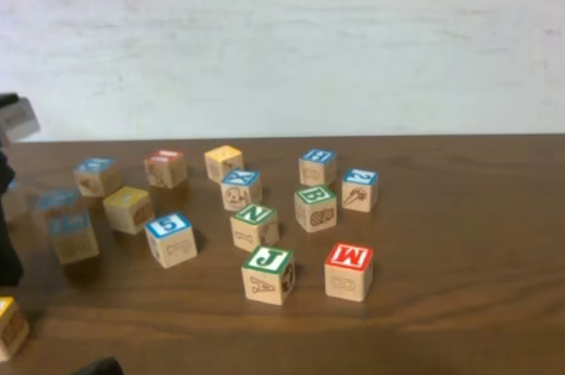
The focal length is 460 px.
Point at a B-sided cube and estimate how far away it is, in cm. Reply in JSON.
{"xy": [269, 267], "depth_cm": 32.7}
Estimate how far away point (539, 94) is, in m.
0.60
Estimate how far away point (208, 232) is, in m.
0.42
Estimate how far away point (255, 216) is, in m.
0.38
